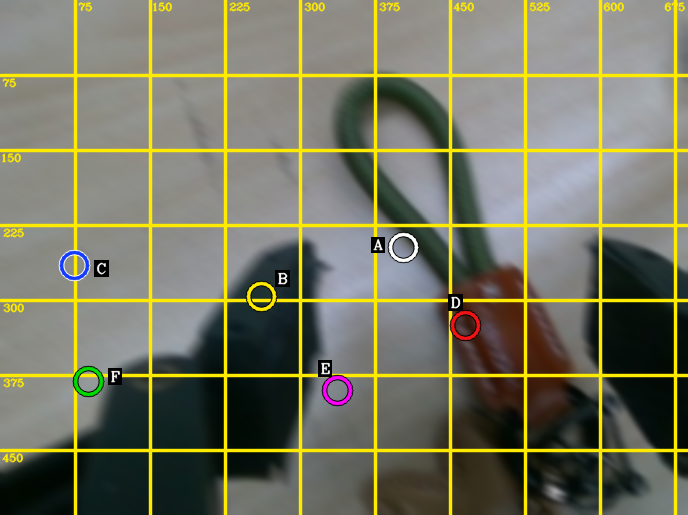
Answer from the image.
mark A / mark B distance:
7.1 centimeters
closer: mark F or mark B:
mark B
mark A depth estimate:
14.5 centimeters
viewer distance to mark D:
12.9 centimeters
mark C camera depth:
15.8 centimeters
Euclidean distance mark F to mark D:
10.5 centimeters
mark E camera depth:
14.1 centimeters
